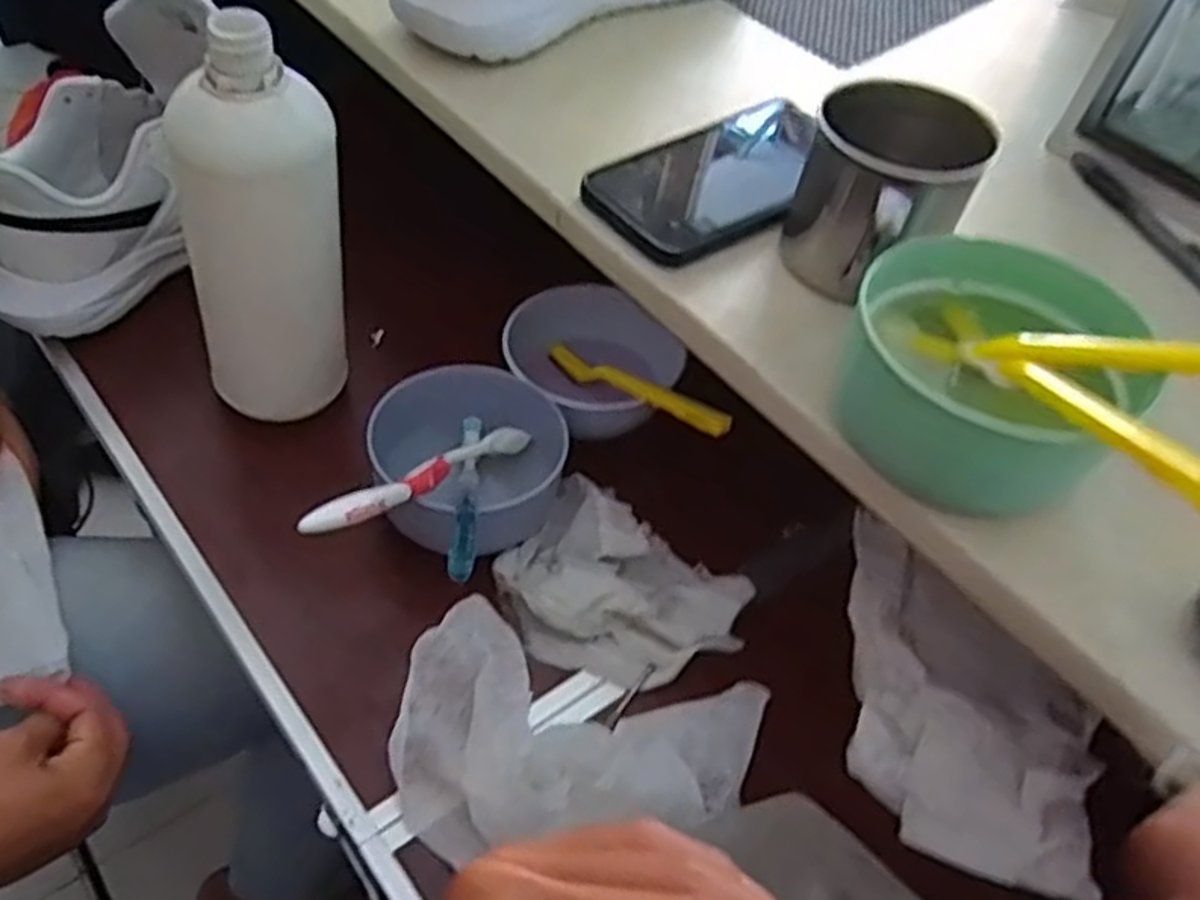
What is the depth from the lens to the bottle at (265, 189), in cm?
51.2
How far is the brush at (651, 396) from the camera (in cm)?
55.5
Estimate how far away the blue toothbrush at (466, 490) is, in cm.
49.1
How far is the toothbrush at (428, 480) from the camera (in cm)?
49.9
